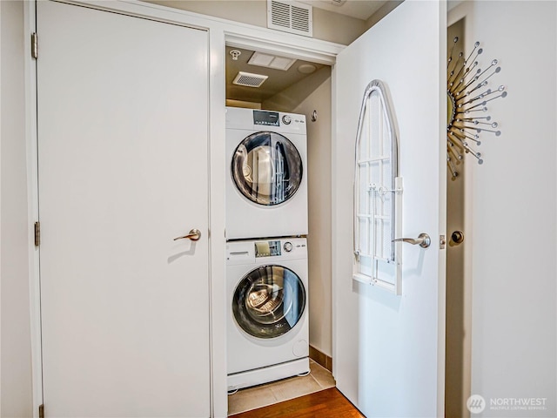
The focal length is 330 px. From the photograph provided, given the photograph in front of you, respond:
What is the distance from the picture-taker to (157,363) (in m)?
1.67

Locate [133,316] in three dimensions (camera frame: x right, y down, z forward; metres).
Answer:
(-0.72, 0.54, 1.63)

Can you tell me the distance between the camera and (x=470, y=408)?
146 centimetres

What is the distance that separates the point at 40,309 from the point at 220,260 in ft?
2.77

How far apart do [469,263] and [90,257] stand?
5.81ft

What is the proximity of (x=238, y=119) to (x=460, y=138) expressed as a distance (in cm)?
129

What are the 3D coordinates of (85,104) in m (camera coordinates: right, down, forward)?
(-0.91, -0.49, 1.54)

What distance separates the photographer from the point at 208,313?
177 cm

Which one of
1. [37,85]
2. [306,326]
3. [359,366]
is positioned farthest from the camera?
[306,326]

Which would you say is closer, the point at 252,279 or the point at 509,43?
the point at 509,43

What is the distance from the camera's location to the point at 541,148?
121cm

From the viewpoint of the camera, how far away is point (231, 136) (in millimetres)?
2102

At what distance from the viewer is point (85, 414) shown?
155 centimetres

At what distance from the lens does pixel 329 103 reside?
234cm

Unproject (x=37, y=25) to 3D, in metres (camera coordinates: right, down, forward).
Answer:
(-1.08, -0.82, 1.46)

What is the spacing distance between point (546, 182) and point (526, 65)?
18.1 inches

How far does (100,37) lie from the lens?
5.08 feet

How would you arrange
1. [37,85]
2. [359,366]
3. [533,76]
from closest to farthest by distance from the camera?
[533,76] → [37,85] → [359,366]

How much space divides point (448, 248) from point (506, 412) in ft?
2.26

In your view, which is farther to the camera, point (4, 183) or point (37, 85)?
point (37, 85)

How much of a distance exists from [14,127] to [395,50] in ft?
5.57

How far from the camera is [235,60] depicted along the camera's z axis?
2.29 m
